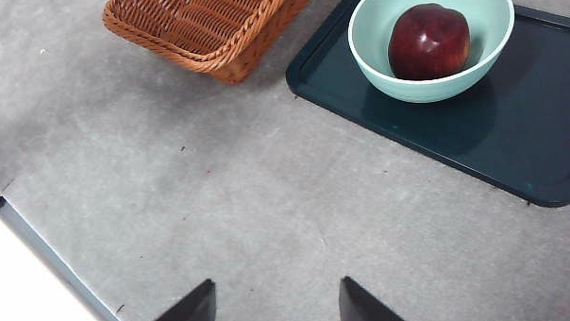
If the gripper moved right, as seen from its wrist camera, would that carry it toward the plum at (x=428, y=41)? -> yes
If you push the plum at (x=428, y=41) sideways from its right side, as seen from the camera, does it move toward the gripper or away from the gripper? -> toward the gripper
